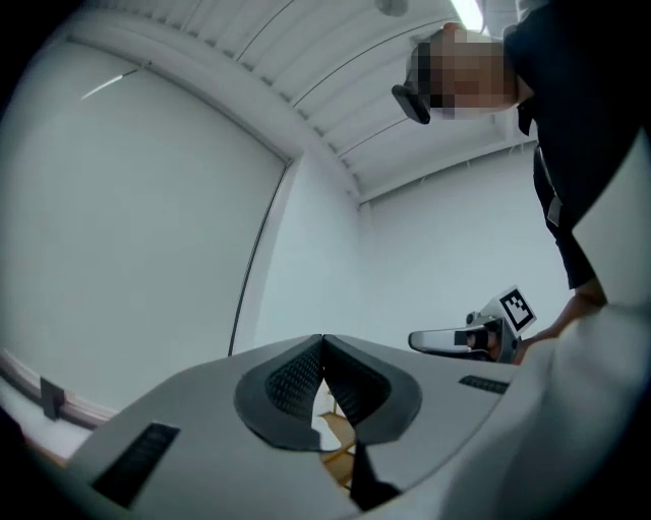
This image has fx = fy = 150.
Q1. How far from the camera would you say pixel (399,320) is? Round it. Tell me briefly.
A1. Approximately 1.16 m.

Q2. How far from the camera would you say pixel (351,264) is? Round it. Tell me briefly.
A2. Approximately 1.35 m.

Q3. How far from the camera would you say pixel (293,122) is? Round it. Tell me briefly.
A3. Approximately 1.03 m.

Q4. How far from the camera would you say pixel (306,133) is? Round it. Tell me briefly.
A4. Approximately 1.14 m.

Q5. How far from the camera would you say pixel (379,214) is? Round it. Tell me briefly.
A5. Approximately 1.70 m.

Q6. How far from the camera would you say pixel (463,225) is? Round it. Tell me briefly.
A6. Approximately 1.06 m.

